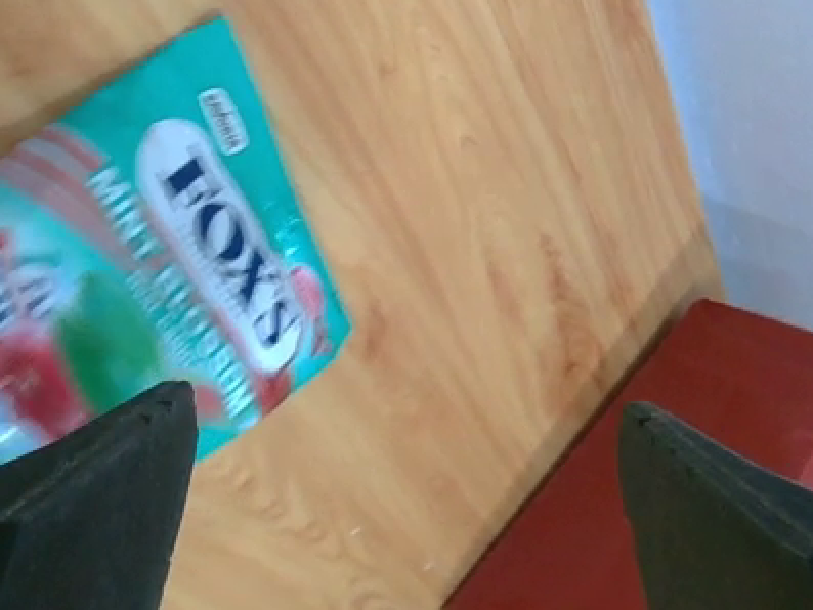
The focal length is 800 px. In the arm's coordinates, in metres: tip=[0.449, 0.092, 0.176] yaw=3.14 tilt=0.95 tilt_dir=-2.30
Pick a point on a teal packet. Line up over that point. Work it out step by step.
Teal packet: at (136, 250)
Where the gripper would land: (119, 298)
Gap right in the image ≈ 0.008 m
Gap up in the image ≈ 0.014 m
Image right, in the arm's axes = (cos(yaw), sin(yaw)) = (cos(3.14), sin(3.14)) = (-1.000, 0.002)
Image up, in the arm's axes = (-sin(yaw), cos(yaw)) = (-0.002, -1.000)
Move = gap right · image right + gap up · image up = 0.008 · (-1.000, 0.002) + 0.014 · (-0.002, -1.000) = (-0.008, -0.014) m
Goal = tip + move = (0.449, 0.092) + (-0.008, -0.014) = (0.441, 0.078) m
Length of the move = √((-0.008)² + (-0.014)²) = 0.016 m
Lined up already (within 0.02 m)? 0.016 < 0.02, so yes
